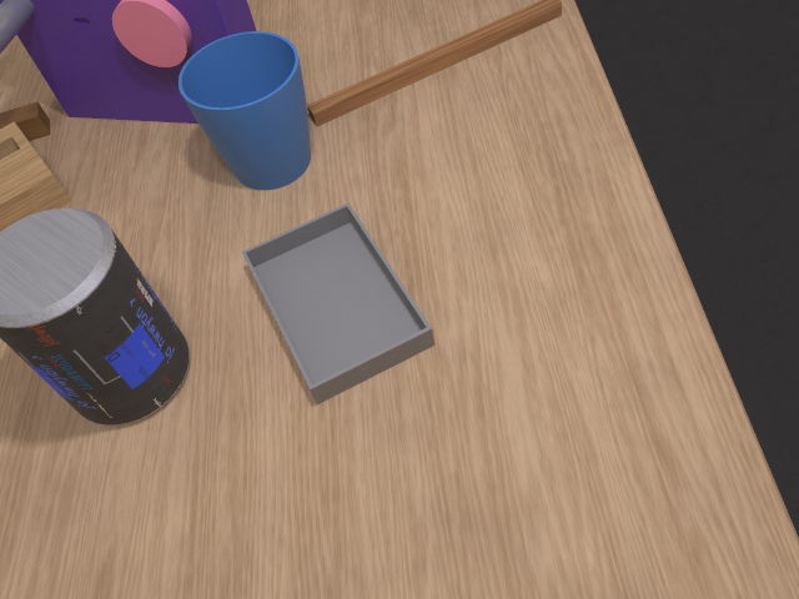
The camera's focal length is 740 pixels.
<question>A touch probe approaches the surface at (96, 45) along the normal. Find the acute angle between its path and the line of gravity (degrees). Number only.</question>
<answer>90</answer>
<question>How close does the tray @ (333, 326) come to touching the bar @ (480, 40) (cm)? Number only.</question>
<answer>10.3</answer>
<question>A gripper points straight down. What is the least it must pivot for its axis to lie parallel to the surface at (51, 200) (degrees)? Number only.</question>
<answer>0</answer>
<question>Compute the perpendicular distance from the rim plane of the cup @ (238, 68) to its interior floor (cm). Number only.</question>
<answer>7.5</answer>
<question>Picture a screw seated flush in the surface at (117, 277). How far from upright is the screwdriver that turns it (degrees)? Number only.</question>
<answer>90</answer>
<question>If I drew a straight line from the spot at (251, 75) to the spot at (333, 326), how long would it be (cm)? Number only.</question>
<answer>20.0</answer>
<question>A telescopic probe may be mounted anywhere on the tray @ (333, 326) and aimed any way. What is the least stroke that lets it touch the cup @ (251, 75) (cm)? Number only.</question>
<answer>5.4</answer>
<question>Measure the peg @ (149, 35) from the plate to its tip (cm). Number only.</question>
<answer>1.0</answer>
